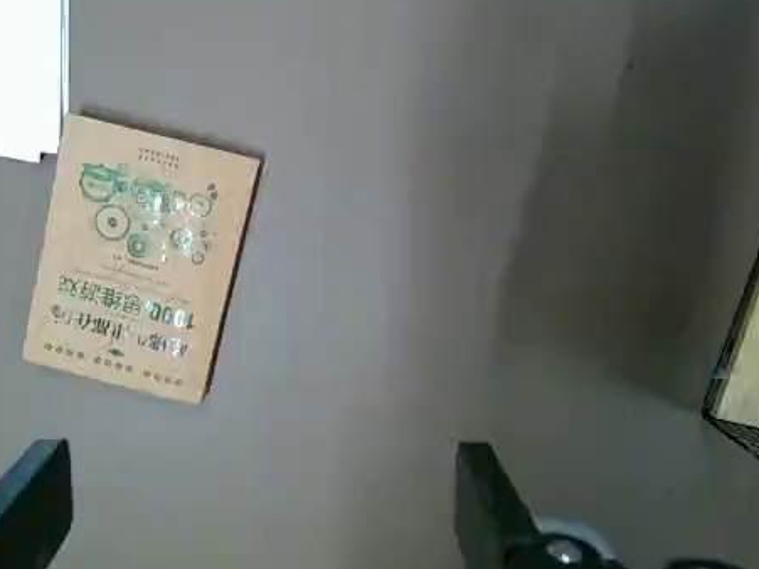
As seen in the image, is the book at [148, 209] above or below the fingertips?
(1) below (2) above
2
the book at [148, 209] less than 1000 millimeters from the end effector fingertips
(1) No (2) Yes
2
